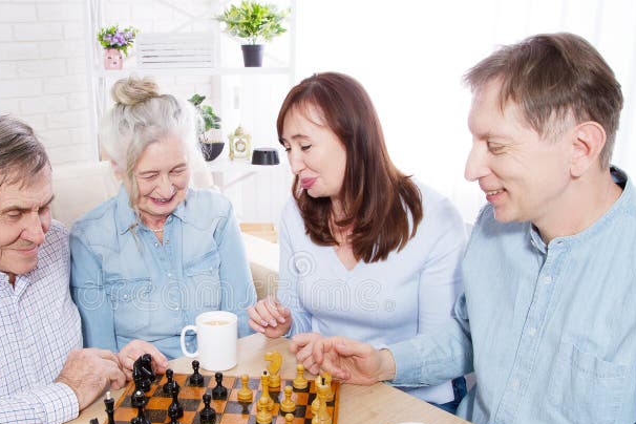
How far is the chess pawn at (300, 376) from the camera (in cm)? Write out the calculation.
Endpoints: (300, 364), (300, 391)
Real size ~ 5.5 cm
Size in pixels = 391 - 364 = 27 px
Focal length ~ 680 px
Depth = focal length * real size / size in pixels = 680 * 5.5 / 27 = 138.5 cm
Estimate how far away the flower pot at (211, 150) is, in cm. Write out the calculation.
Endpoints: (201, 146), (224, 146)
Real size ~ 12.3 cm
Size in pixels = 224 - 201 = 23 px
Depth = focal length * real size / size in pixels = 680 * 12.3 / 23 = 363.7 cm
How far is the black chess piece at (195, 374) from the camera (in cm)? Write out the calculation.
Endpoints: (195, 359), (195, 386)
Real size ~ 5.6 cm
Size in pixels = 386 - 359 = 27 px
Depth = focal length * real size / size in pixels = 680 * 5.6 / 27 = 141.0 cm
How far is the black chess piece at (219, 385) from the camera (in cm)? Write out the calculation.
Endpoints: (219, 372), (219, 399)
Real size ~ 5.5 cm
Size in pixels = 399 - 372 = 27 px
Depth = focal length * real size / size in pixels = 680 * 5.5 / 27 = 138.5 cm
